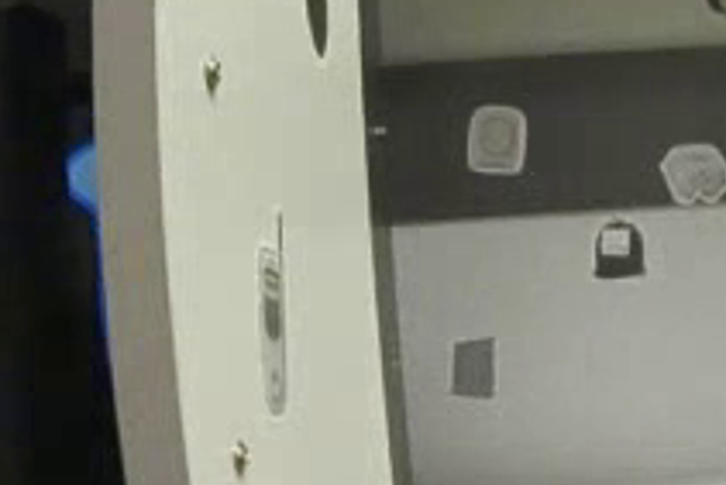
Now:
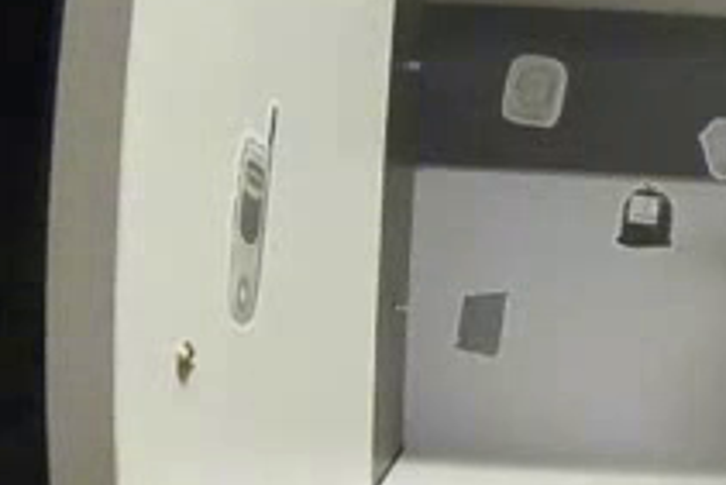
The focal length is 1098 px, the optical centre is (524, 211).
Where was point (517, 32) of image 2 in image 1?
[473, 85]
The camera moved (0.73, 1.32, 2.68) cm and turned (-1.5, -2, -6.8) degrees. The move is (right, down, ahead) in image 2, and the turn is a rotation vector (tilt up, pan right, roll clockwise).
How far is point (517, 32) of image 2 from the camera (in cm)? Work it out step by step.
Same point in image 1: (473, 85)
Lens distortion: too large to triangulate
Estimated depth ≈ 73.2 cm
